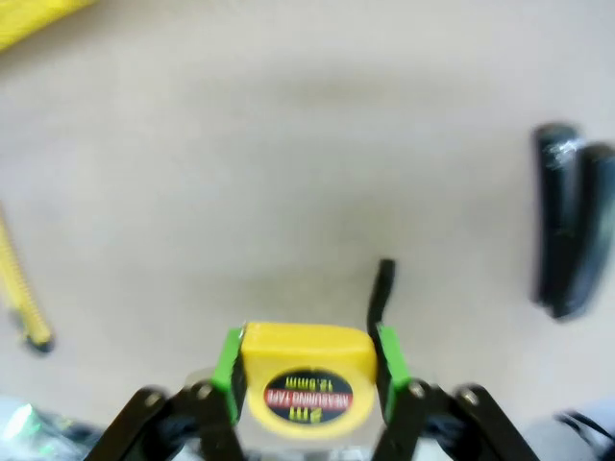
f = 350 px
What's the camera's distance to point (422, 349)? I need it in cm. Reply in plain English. Point (422, 349) has a depth from the camera of 21.8 cm.
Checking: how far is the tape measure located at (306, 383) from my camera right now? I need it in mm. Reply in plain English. The camera sees the tape measure located at (306, 383) at a depth of 126 mm.
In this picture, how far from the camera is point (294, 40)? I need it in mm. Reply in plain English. Point (294, 40) appears at a camera distance of 149 mm.
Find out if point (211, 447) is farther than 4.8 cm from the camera yep
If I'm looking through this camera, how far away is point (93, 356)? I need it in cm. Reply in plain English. Point (93, 356) has a depth from the camera of 23.3 cm.
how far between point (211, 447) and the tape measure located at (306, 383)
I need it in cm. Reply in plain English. In the real scene, point (211, 447) and the tape measure located at (306, 383) are separated by 5.4 cm, point to point.
